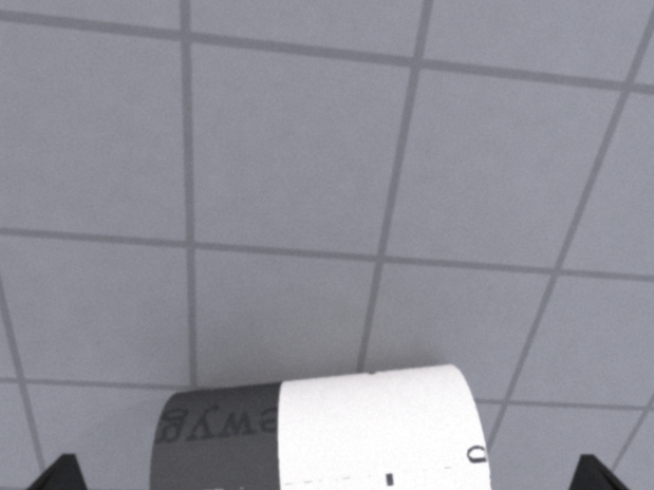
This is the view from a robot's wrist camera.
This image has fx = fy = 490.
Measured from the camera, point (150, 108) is 8.3 cm away.
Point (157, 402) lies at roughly 11.5 cm from the camera.
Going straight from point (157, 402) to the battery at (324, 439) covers 4.7 cm.
